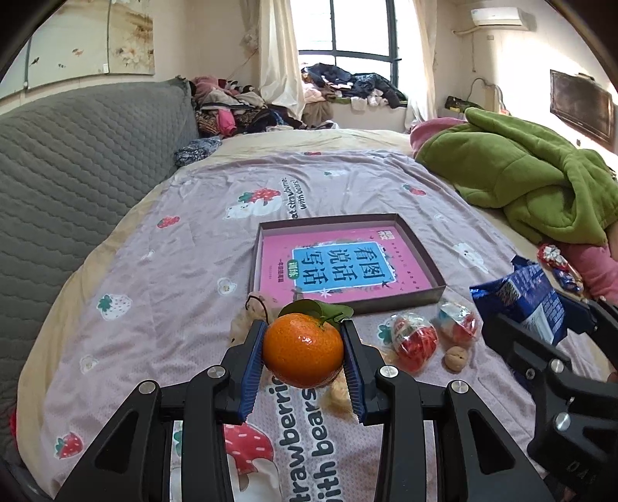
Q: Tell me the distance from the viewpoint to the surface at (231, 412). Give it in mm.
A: 63mm
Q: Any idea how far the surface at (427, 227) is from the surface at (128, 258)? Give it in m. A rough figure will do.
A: 0.70m
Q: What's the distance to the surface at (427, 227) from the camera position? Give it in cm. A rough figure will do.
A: 50cm
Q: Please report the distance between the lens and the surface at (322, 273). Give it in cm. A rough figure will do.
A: 40cm
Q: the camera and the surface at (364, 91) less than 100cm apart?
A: no
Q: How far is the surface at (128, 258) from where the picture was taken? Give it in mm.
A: 447mm
